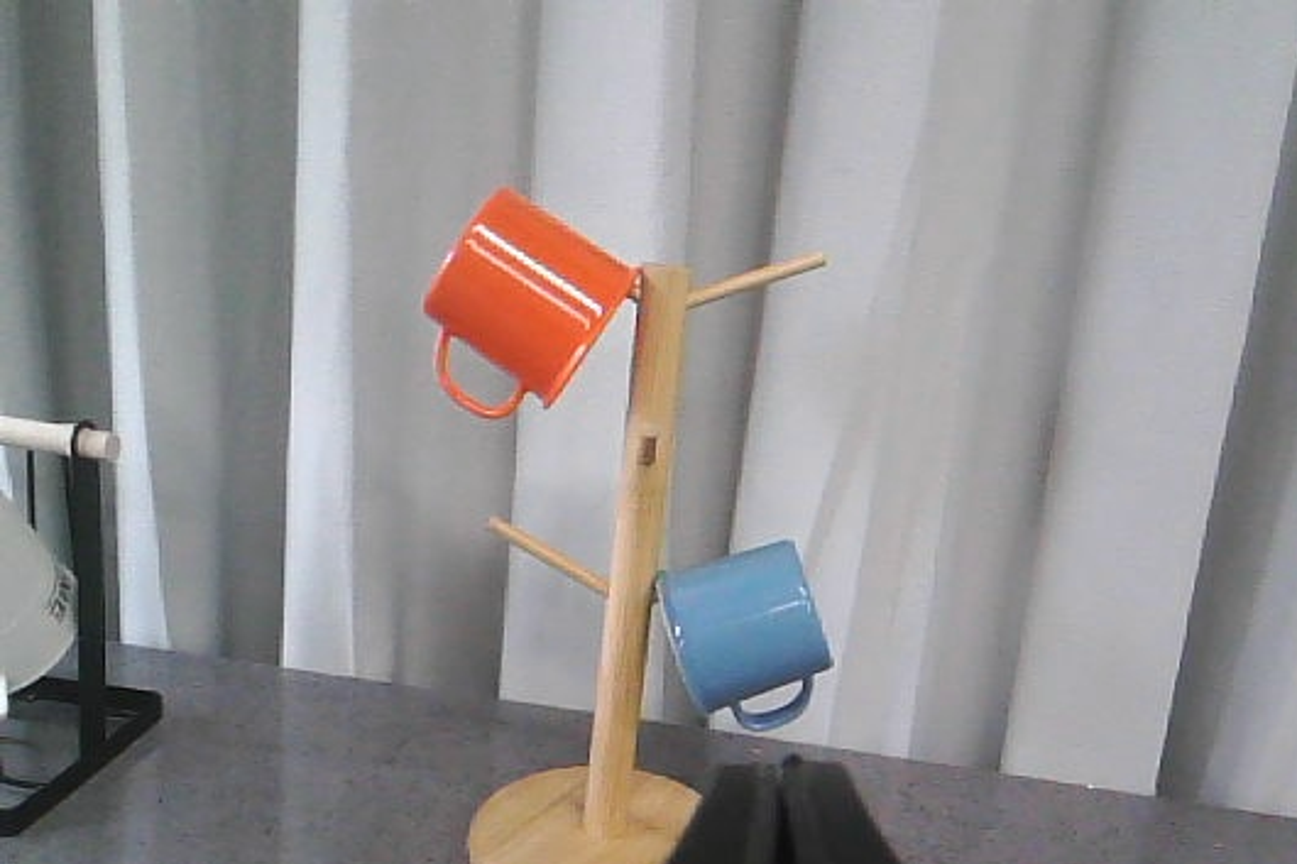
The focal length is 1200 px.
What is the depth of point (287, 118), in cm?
68.0
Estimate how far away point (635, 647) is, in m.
0.57
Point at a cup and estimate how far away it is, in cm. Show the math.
Position in the image: (524, 287)
Edge pixels: (440, 265), (581, 359)
Size in pixels = √((581 - 440)² + (359 - 265)²) = 169 px
Physical size ≈ 6.9 cm
Distance from the camera = focal length · physical size / size in pixels = 1200 · 6.9 / 169 = 49.0 cm
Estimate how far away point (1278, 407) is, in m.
0.67
